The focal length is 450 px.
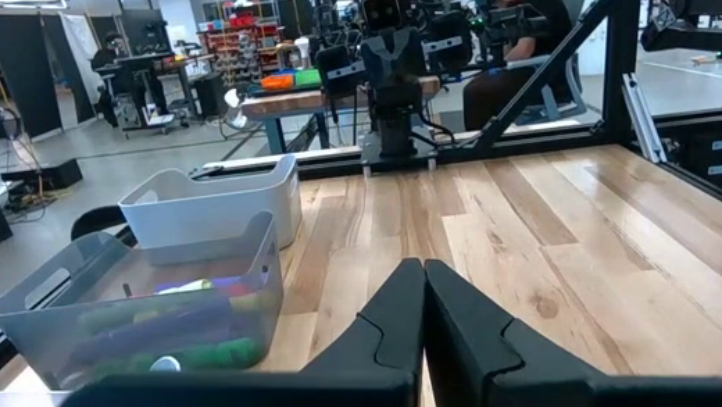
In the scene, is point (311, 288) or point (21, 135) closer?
point (311, 288)

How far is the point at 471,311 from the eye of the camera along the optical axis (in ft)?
0.250

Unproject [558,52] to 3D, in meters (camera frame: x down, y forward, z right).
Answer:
(-0.233, 0.672, 0.305)

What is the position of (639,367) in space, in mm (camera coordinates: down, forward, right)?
(111, 290, 189)

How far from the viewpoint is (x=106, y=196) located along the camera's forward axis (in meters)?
3.359

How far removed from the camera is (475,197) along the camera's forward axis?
59.6cm

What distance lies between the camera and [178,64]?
4215 millimetres

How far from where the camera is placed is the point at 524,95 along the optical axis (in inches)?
27.61

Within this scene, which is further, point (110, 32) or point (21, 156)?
point (110, 32)

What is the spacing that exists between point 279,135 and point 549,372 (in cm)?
171.2

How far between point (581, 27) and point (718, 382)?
74.8 cm

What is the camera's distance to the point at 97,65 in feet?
13.636

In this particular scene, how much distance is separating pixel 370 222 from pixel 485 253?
0.539 ft

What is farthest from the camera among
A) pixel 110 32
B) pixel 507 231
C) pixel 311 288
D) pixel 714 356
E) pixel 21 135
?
pixel 110 32

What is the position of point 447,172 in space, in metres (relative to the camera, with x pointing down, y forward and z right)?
(-0.048, 0.699, 0.137)

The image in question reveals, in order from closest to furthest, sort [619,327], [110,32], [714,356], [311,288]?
[714,356] → [619,327] → [311,288] → [110,32]

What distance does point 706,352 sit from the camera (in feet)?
0.955

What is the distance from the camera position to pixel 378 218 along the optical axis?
1.904 ft

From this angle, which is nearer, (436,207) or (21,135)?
(436,207)

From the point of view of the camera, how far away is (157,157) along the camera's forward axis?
3892 mm

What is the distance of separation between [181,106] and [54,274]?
428.1 cm

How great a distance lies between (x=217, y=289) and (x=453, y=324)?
27.9 centimetres

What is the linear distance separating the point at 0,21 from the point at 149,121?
1.247 metres
